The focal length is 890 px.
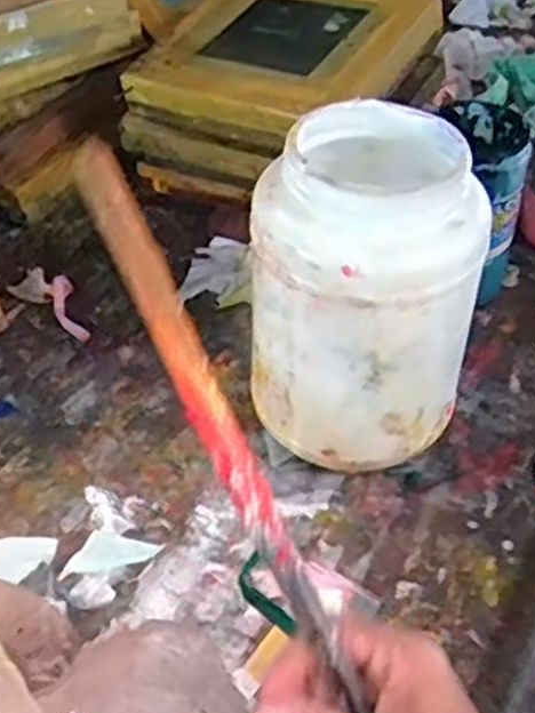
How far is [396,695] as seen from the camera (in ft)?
1.307

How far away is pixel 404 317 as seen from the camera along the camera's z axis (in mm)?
567

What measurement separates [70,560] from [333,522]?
0.627ft

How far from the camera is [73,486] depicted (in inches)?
27.30

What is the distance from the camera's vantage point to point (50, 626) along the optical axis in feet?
1.885

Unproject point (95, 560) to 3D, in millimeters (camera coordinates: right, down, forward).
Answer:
(-122, 145, 644)

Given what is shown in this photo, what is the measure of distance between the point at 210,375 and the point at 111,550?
297 millimetres

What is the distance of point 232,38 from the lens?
0.867 meters

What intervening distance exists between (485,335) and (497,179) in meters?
0.147

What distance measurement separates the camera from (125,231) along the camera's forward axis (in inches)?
15.45

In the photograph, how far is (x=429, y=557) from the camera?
0.639 meters

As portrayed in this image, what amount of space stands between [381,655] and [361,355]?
223mm

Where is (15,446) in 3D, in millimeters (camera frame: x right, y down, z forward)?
(-200, 71, 722)

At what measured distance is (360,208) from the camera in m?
0.534

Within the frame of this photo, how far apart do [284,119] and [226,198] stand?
11.4cm

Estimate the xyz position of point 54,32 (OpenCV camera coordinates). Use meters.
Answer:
(-0.187, -0.286, 0.799)

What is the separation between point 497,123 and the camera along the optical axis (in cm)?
76.6
